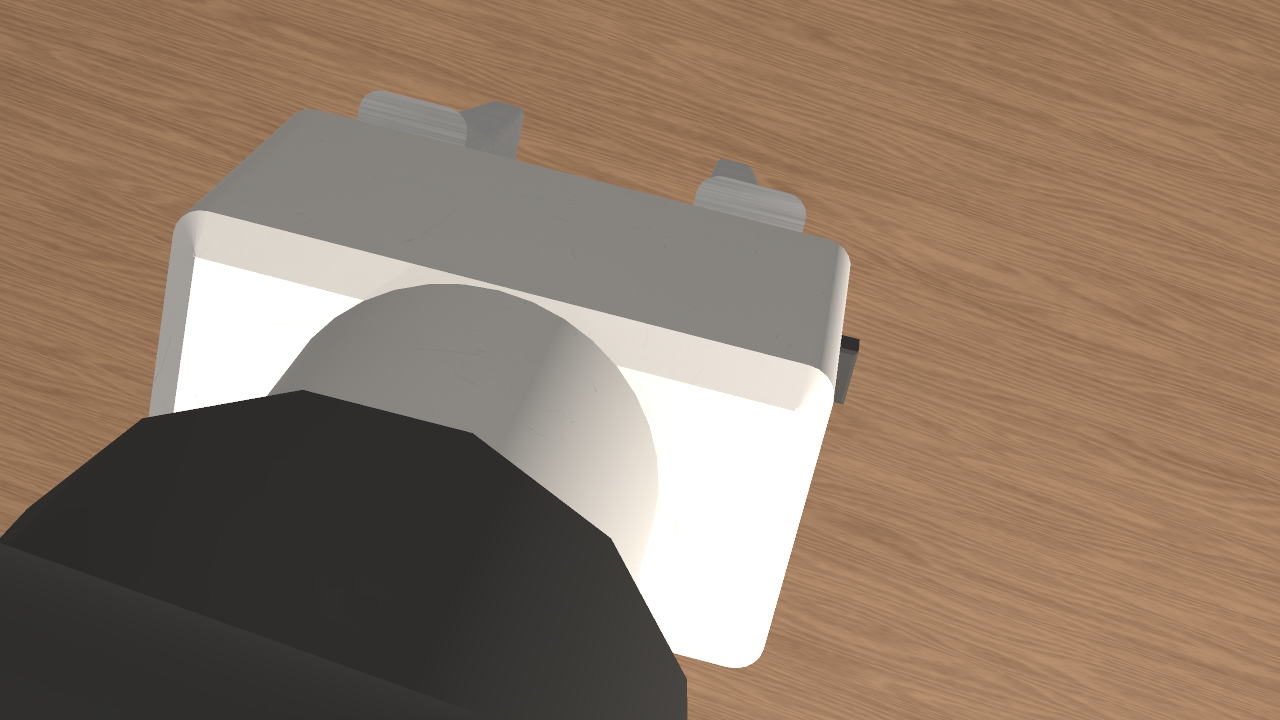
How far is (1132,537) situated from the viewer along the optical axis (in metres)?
1.319

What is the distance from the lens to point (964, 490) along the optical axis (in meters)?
1.322

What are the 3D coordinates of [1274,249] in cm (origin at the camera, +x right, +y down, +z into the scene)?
(41.2, -7.2, 133.5)

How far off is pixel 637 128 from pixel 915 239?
7.67 inches

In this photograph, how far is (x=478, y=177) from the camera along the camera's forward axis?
0.281 m

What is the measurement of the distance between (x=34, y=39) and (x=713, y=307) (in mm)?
1183

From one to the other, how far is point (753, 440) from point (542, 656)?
8.7cm

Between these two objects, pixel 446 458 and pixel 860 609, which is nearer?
pixel 446 458

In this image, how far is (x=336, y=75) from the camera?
1.346 meters

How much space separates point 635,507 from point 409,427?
0.177 ft

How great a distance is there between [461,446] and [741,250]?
10.4cm

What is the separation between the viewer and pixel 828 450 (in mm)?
1324

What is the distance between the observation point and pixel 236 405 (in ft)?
0.600

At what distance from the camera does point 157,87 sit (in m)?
1.345

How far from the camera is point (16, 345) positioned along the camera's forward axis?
4.368 feet

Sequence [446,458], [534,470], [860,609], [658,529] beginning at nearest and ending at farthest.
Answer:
1. [446,458]
2. [534,470]
3. [658,529]
4. [860,609]

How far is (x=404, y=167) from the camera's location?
0.278 m

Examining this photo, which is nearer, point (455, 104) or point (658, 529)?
point (658, 529)

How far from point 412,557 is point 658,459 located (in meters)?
0.090

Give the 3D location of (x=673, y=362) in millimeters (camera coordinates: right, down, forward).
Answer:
(4, 0, 245)

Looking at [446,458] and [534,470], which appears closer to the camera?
[446,458]

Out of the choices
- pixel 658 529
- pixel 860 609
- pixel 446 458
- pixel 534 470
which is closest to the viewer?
pixel 446 458

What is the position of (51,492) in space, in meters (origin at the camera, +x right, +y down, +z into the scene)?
(-0.054, 0.012, 0.187)
